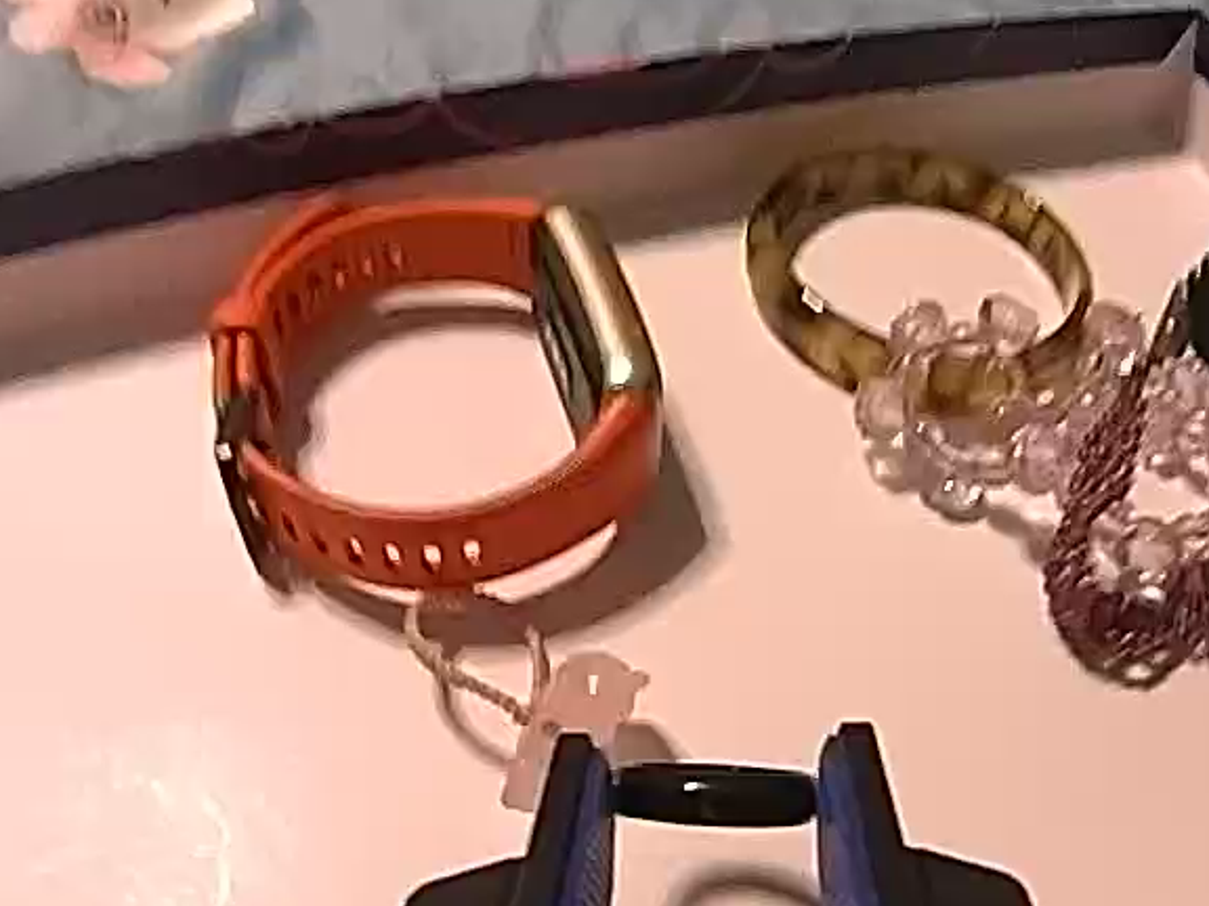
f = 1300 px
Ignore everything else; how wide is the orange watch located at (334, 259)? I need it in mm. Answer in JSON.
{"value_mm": 60}
